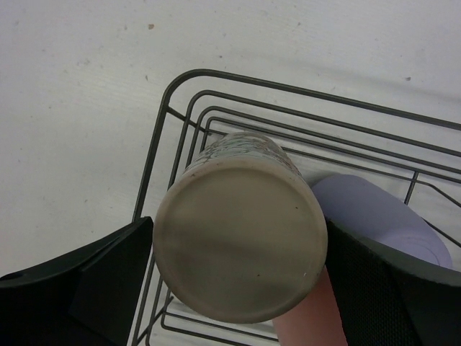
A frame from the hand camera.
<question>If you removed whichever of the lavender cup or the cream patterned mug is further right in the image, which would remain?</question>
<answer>the cream patterned mug</answer>
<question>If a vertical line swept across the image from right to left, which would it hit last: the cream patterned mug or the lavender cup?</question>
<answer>the cream patterned mug</answer>
